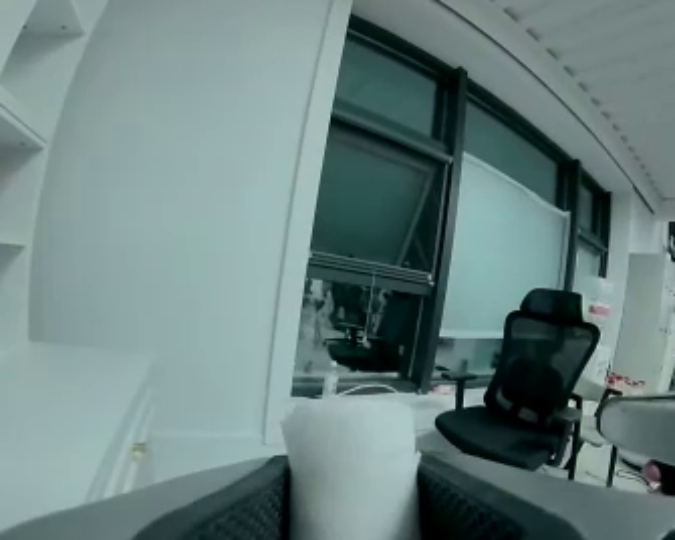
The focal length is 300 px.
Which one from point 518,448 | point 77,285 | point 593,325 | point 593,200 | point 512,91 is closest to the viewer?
point 77,285

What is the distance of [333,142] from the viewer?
150.5 cm

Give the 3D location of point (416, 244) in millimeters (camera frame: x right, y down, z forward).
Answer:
(459, -153, 1766)

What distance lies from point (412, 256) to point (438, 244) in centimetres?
16.8

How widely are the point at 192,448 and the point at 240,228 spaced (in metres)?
0.83

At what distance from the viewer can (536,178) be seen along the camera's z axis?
227.6 centimetres

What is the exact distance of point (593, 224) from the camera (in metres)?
2.79

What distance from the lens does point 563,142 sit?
2242 millimetres

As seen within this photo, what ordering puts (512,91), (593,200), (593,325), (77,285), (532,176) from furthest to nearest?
(593,200), (532,176), (512,91), (593,325), (77,285)

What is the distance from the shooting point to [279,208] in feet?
3.60

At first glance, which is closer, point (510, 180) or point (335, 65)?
point (335, 65)

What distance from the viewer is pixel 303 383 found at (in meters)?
1.43

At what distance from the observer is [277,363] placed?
109.8 centimetres

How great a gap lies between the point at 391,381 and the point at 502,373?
0.64 meters

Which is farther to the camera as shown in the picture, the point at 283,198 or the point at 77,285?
the point at 283,198

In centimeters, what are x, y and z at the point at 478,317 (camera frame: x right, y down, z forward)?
(95.8, 30.5, 193.5)

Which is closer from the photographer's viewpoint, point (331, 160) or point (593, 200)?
point (331, 160)

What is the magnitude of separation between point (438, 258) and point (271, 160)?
3.577 feet

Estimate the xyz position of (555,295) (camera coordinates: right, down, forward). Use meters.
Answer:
(1.094, 0.099, 1.340)

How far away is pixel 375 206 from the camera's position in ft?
5.38

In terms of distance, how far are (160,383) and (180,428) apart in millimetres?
188

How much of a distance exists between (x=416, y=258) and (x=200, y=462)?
150.5cm

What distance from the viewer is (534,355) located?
1.31 metres
